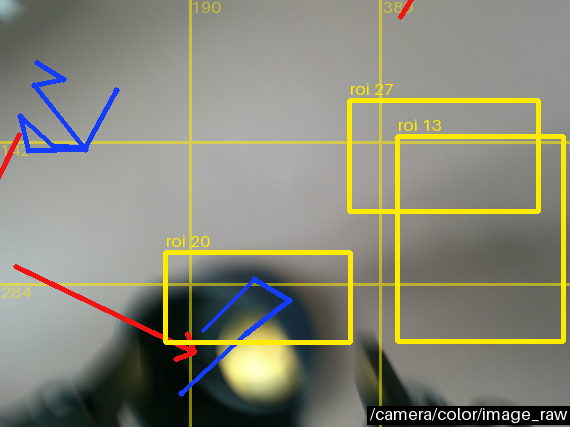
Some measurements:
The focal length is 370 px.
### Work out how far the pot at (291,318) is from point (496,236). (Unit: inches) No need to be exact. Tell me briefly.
approx 7 inches

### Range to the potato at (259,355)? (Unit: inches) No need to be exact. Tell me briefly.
The depth is 12 inches.

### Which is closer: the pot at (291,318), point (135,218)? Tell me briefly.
The pot at (291,318) is closer to the camera.

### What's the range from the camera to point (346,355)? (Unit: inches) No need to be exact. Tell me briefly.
It's roughly 14 inches from the lens.

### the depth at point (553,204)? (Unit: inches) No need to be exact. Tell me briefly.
It's 12 inches away.

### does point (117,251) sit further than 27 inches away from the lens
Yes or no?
no

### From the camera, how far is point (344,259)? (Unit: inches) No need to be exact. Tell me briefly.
I'd estimate 14 inches.

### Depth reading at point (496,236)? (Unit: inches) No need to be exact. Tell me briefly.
12 inches, roughly.

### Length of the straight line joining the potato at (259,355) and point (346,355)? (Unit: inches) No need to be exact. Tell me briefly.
4 inches or so.

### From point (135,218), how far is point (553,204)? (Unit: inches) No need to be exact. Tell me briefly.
~15 inches

